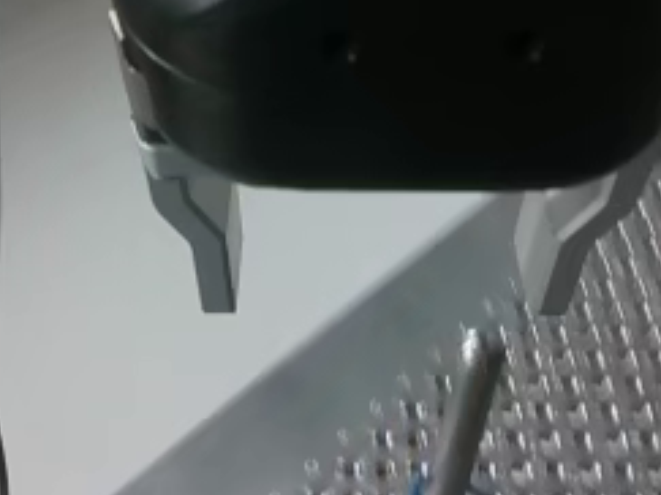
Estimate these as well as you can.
- Need depth of pixel (368, 379) from the camera. Reply in plain English.
- The estimated depth of pixel (368, 379) from the camera is 374 millimetres.
- Is pixel (178, 243) or is the thin post the farther one from the camera? Reply in plain English.
- Looking at pixel (178, 243) and the thin post, the one further back is pixel (178, 243).
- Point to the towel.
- This photo doesn't show any towel.
- Taking depth into account, what's the distance between pixel (17, 72) and pixel (267, 316)? Reply in plain English.
- The vector from pixel (17, 72) to pixel (267, 316) has a length of 257 millimetres.
